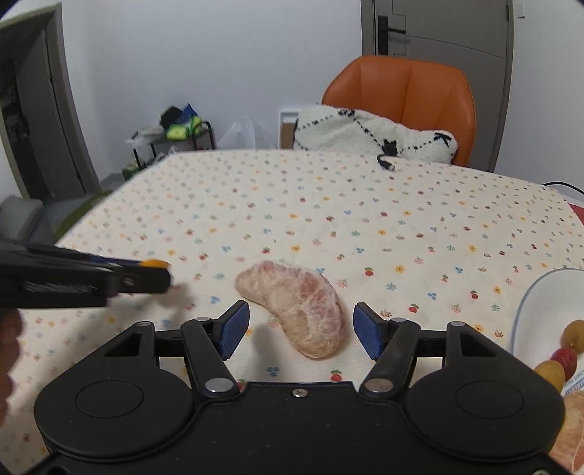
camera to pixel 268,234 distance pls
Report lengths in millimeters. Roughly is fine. 252
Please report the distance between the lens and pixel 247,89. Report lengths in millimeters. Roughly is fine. 1482
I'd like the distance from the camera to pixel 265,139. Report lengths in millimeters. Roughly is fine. 1514
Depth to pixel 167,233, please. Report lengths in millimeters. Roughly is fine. 263
